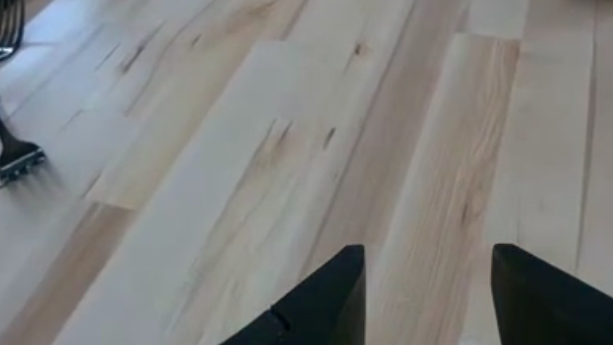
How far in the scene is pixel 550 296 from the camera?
0.075m

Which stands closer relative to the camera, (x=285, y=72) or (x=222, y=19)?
(x=285, y=72)

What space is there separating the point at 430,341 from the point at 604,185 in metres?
0.119

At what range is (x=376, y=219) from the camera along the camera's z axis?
254 millimetres

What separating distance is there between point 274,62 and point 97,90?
11.9 centimetres

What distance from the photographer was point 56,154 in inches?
13.00

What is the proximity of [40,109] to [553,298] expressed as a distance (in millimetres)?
360

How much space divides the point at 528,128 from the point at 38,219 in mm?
272

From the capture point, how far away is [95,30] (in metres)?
0.410

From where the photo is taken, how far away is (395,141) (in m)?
0.283

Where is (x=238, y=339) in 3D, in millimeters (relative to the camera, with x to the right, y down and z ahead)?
(-9, 22, 68)

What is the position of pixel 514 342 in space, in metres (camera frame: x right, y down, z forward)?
(0.037, 0.031, 0.088)

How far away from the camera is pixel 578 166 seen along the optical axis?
24.7 centimetres

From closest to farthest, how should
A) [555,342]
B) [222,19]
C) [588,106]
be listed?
1. [555,342]
2. [588,106]
3. [222,19]

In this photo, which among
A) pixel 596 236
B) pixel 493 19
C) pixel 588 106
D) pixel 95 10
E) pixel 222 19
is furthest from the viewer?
pixel 95 10

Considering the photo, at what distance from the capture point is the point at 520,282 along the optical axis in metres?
0.083

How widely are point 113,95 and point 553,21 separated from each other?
0.295m

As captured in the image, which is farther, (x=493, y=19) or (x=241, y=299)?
(x=493, y=19)

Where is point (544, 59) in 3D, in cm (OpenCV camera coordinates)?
(14.7, -7.1, 30.1)

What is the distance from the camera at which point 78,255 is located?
278mm

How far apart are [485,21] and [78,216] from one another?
276 millimetres

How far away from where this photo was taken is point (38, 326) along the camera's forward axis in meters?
0.257

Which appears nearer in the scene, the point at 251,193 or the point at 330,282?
the point at 330,282
